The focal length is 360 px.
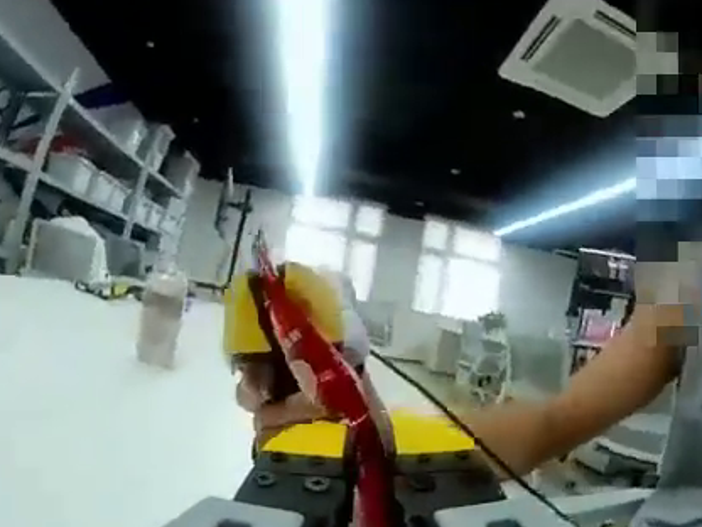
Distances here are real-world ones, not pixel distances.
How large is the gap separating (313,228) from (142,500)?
4734 mm

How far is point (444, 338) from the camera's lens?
4.61 m

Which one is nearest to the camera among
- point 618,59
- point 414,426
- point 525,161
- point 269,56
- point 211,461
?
point 414,426

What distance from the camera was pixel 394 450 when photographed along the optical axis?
0.292 ft

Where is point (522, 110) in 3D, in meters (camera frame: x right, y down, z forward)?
(1.317, -1.192, 2.360)

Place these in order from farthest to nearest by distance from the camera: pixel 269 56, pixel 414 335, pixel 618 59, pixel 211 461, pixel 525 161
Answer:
pixel 414 335
pixel 525 161
pixel 269 56
pixel 618 59
pixel 211 461

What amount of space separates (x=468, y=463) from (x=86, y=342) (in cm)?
65.2

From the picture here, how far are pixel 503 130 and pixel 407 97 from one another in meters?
0.89

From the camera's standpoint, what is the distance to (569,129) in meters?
2.36

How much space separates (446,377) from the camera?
170.36 inches

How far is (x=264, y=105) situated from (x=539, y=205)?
333.9 centimetres

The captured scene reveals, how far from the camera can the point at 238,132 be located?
3655 mm

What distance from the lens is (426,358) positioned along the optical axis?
462.7 cm

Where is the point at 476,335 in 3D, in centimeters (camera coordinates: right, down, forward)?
(143.4, 83.7, 386.9)

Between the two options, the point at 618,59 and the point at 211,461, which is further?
the point at 618,59

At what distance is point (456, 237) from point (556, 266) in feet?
5.56

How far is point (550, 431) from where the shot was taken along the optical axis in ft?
0.93

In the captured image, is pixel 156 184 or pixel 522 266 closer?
pixel 156 184

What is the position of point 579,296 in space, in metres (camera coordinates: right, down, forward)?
(1.848, 0.285, 2.460)

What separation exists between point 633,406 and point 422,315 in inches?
178.84

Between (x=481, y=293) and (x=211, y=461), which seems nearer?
(x=211, y=461)

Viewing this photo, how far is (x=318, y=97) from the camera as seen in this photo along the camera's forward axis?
278.3 centimetres

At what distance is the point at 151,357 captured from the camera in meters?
0.51
